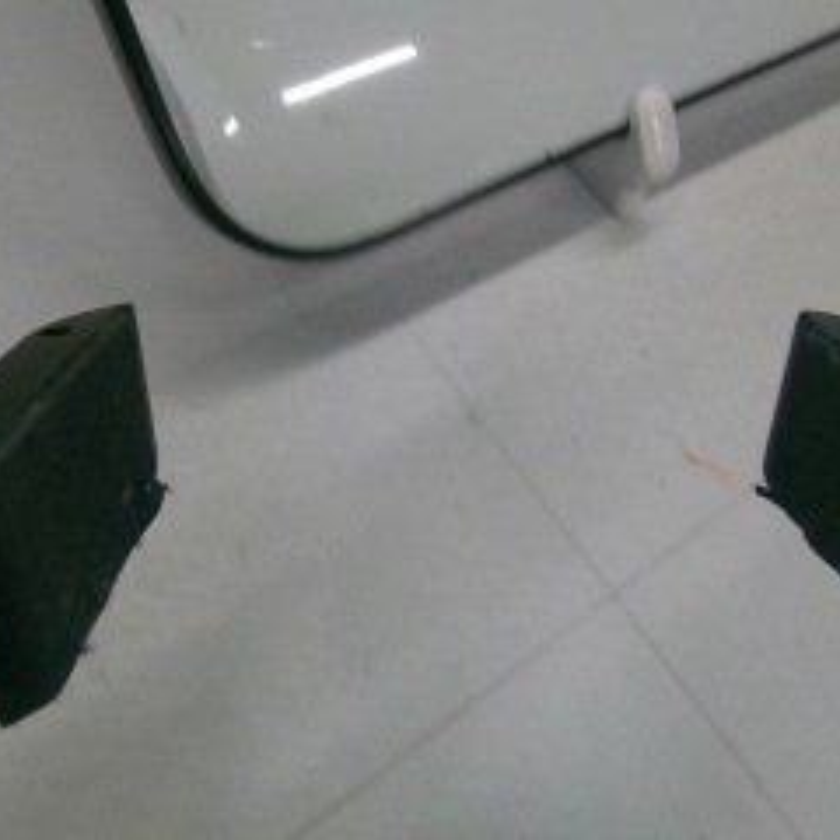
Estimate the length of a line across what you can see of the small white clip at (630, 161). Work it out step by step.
Physical size ≈ 2.8 cm
Edges: (597, 195), (674, 118)
Apparent size = √((674 - 597)² + (195 - 118)²) = 109 px
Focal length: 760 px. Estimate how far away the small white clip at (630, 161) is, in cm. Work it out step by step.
Distance from the camera = focal length · physical size / apparent size = 760 · 2.8 / 109 = 19.5 cm
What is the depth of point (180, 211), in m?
0.189
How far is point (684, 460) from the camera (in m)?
0.179
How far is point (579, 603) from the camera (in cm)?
15.9
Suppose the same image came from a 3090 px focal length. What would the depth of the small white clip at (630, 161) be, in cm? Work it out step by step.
Distance from the camera = focal length · physical size / apparent size = 3090 · 2.8 / 109 = 79.4 cm
